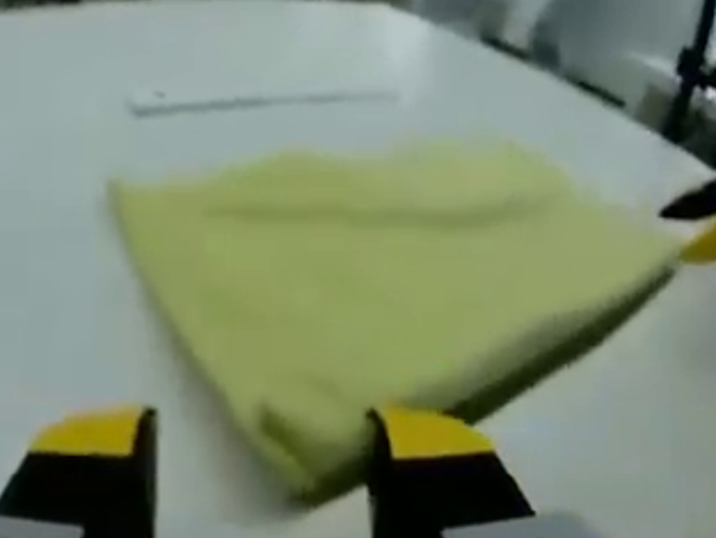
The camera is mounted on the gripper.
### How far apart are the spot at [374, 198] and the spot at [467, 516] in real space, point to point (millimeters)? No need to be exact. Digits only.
251

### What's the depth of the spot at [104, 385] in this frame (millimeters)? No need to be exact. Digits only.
167

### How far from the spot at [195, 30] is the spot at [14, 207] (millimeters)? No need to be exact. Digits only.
498

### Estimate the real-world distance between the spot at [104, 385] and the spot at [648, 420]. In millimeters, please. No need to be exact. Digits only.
251

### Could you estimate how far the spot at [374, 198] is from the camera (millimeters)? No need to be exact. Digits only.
311

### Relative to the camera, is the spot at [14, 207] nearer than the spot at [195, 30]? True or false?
true

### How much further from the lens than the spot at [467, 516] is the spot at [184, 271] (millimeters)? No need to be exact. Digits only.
148

